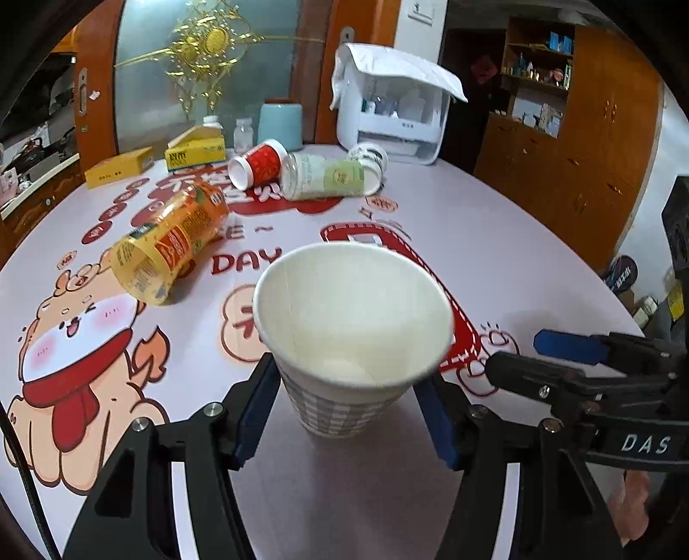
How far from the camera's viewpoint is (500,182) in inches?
67.14

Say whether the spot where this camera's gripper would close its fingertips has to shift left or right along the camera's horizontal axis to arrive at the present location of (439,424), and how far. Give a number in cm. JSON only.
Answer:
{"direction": "right", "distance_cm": 3.2}

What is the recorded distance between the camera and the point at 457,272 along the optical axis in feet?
0.880

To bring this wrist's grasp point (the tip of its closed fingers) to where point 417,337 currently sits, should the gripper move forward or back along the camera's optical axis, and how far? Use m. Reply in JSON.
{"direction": "back", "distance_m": 0.021}

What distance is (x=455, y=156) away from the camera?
76.87 inches

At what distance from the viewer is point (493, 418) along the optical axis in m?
0.066

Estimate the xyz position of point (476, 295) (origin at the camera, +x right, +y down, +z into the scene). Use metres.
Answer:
(0.135, 0.003, 0.243)

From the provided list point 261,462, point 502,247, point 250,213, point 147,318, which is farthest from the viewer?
point 502,247

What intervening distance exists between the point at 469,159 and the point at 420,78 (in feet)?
6.362

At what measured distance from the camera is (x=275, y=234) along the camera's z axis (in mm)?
278

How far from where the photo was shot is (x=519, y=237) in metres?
0.387

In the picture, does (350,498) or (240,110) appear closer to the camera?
(350,498)

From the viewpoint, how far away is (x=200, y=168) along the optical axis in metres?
0.448

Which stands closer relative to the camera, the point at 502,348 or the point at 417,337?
the point at 417,337

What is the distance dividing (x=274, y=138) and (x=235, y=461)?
63.1 centimetres

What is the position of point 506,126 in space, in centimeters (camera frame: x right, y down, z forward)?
(129.1, -131.4, 148.6)

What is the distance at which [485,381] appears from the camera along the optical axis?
169 mm

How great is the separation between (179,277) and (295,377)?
192 millimetres

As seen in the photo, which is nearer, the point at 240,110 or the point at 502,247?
the point at 502,247

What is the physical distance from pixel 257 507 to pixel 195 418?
0.245 ft

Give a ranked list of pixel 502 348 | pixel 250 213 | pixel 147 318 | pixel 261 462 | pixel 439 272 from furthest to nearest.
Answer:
pixel 250 213
pixel 439 272
pixel 502 348
pixel 147 318
pixel 261 462

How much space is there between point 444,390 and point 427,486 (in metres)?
0.079

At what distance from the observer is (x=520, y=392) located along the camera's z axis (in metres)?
0.094

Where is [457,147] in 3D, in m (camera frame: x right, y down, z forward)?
(0.993, -1.254, 1.890)

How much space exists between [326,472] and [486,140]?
8.014 feet

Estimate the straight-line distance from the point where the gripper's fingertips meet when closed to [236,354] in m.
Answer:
0.078

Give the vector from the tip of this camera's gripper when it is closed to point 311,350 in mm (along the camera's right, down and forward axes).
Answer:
(-16, -3, 9)
